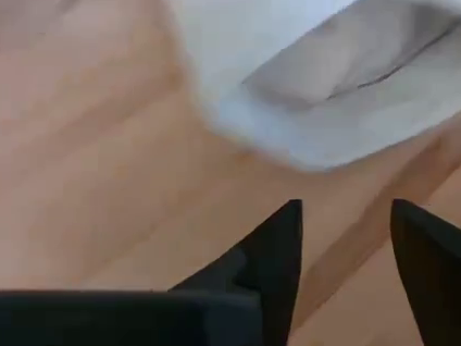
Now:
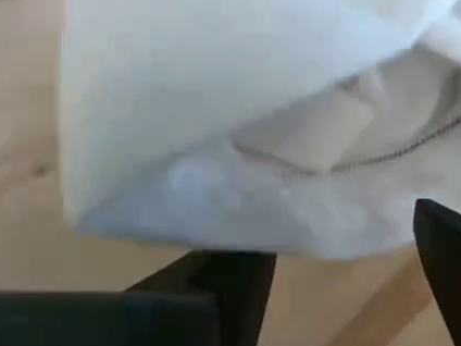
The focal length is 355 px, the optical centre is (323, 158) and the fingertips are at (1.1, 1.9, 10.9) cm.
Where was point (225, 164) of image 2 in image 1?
[251, 106]
